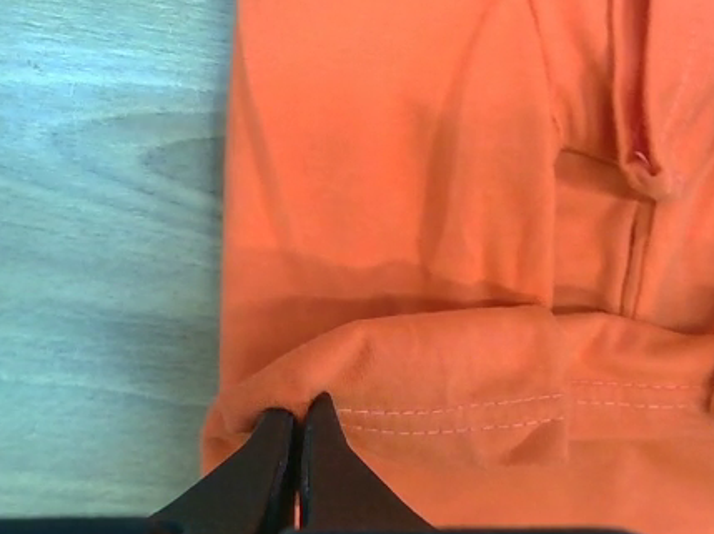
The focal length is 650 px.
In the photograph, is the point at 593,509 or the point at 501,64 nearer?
the point at 501,64

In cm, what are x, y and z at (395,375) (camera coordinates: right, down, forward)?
(0.9, 2.6, 15.2)

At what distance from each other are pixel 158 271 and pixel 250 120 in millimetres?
47

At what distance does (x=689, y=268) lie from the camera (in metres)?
0.19

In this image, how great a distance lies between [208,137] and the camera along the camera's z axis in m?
0.17

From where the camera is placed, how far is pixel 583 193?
0.19 metres

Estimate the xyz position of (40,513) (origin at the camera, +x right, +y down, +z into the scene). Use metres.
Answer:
(-0.092, 0.071, 0.179)

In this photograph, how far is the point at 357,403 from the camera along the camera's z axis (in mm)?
150

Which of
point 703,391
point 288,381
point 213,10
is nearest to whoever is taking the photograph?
point 288,381

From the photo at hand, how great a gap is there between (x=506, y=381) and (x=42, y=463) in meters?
0.13

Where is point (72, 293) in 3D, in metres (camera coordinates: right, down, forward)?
(-0.077, 0.007, 0.172)

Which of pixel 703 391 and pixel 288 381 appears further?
pixel 703 391

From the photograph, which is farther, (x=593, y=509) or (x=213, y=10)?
(x=593, y=509)

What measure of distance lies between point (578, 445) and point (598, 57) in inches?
4.28

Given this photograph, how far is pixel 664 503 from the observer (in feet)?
0.66

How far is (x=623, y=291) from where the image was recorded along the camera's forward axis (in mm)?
191

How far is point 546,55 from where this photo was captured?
0.569 feet

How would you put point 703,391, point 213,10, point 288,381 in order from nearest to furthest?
point 288,381 → point 213,10 → point 703,391

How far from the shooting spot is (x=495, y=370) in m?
0.16

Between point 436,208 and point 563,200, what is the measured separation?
3.9 centimetres

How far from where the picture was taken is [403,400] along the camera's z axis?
0.15m

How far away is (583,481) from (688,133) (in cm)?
10.3

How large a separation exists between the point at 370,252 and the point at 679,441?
114 mm
